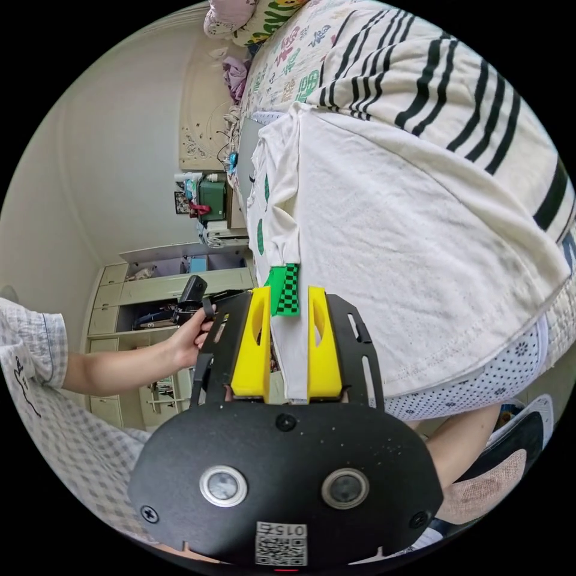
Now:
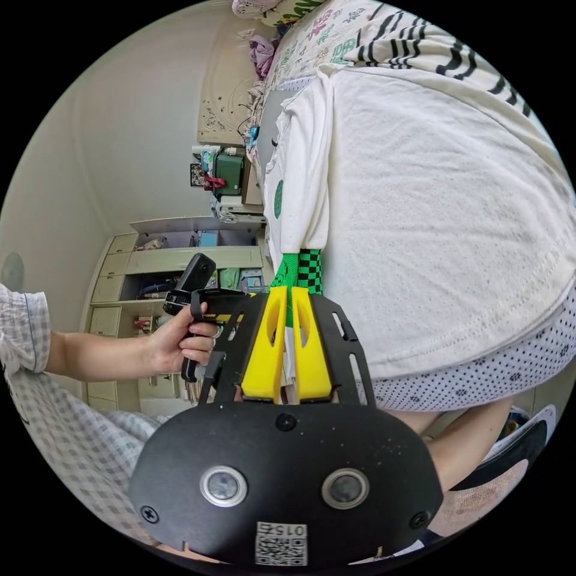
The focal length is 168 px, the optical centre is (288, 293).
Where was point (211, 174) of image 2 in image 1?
[195, 201]
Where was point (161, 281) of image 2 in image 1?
[155, 309]
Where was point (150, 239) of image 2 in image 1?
[140, 268]
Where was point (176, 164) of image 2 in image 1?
[160, 192]
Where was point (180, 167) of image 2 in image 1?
[164, 196]
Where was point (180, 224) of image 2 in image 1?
[169, 251]
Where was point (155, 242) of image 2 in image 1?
[145, 271]
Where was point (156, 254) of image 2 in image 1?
[148, 283]
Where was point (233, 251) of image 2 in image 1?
[224, 274]
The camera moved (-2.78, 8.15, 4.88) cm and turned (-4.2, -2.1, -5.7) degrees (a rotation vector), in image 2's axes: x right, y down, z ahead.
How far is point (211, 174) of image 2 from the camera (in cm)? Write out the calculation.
Same point in image 1: (195, 201)
Lens distortion: too large to triangulate
Depth by eye ≈ 153.3 cm
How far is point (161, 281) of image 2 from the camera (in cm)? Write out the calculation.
Same point in image 1: (155, 309)
Lens distortion: too large to triangulate
Depth by eye ≈ 215.1 cm
